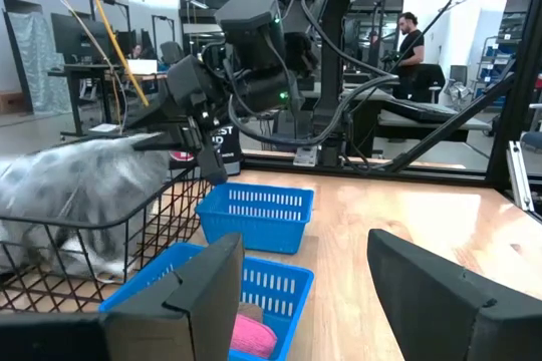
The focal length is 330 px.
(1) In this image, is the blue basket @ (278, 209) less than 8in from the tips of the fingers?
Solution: no
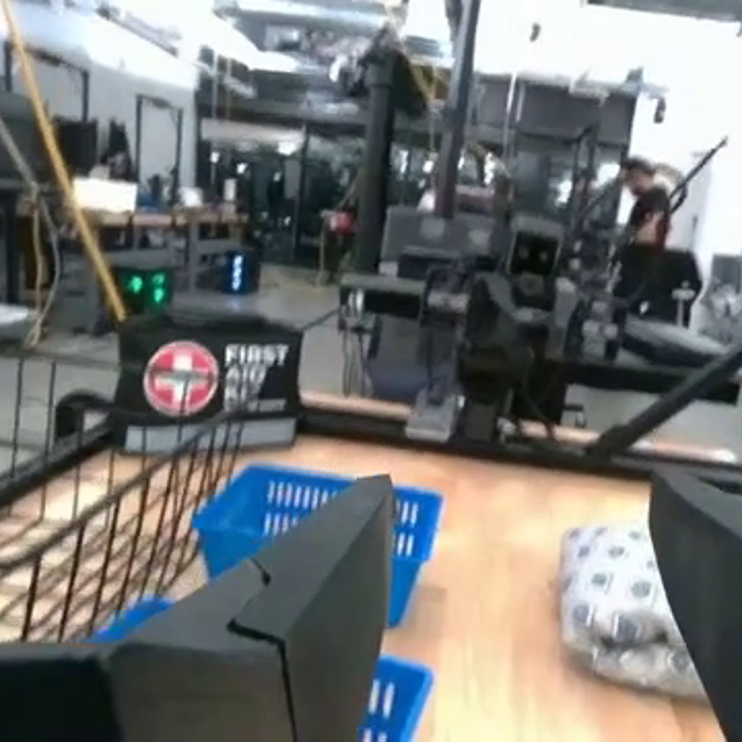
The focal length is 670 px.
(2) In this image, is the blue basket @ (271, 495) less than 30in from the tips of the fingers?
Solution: yes
